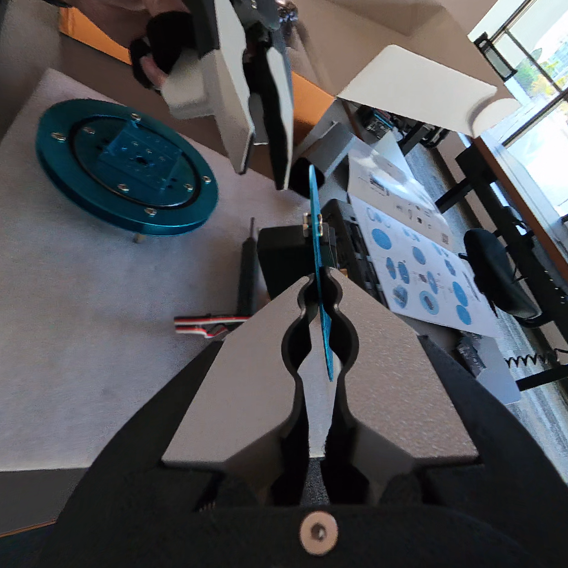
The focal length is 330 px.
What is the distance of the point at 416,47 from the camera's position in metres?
0.692

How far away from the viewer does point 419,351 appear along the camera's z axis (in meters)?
0.086

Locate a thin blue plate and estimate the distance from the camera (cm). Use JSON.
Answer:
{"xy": [316, 235], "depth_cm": 15.2}

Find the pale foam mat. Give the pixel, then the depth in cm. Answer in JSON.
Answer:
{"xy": [39, 315], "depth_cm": 21.1}

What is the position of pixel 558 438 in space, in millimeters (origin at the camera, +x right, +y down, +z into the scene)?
(1828, 1031, 1901)

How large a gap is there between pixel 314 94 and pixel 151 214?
12.17 inches

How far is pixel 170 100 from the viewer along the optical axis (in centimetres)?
23.1

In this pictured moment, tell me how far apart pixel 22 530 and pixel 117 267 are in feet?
0.507

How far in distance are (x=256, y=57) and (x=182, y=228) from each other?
13.3cm

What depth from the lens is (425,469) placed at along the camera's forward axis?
0.058m

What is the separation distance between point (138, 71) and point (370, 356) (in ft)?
0.950

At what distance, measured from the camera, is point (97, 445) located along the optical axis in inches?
7.40

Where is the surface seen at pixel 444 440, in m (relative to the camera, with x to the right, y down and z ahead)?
(0.033, 0.032, 0.062)

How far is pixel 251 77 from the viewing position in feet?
0.840

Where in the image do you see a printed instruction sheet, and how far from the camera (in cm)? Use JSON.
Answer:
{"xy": [420, 264], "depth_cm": 51.1}

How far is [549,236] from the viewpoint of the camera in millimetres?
1042

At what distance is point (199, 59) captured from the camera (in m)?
0.206

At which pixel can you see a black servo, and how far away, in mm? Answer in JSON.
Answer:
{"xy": [285, 260], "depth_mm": 170}
